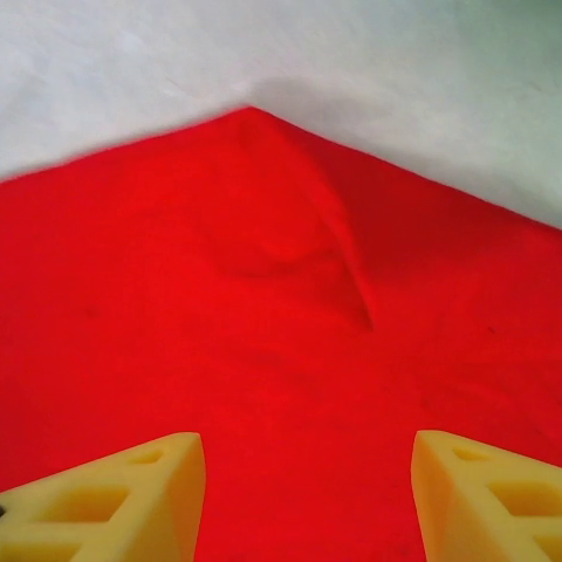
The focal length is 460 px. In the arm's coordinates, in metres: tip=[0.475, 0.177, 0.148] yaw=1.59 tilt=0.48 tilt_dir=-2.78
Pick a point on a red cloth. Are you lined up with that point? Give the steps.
Red cloth: at (238, 280)
Going straight down, the gripper lands at: (352, 353)
Offset right in the image: about -0.057 m
Offset up in the image: about 0.036 m
Image right, in the arm's axes = (cos(yaw), sin(yaw)) = (cos(1.59), sin(1.59)) = (-0.019, 1.000)
Image up, in the arm's axes = (-sin(yaw), cos(yaw)) = (-1.000, -0.019)
Move = offset right * image right + offset up * image up = -0.057 * (-0.019, 1.000) + 0.036 * (-1.000, -0.019) = (-0.035, -0.058) m
Goal = tip + move = (0.475, 0.177) + (-0.035, -0.058) = (0.440, 0.119) m
Length of the move = sqrt((-0.035)^2 + (-0.058)^2) = 0.068 m
Lined up (within 0.02 m)? 0.068 >= 0.02, so no
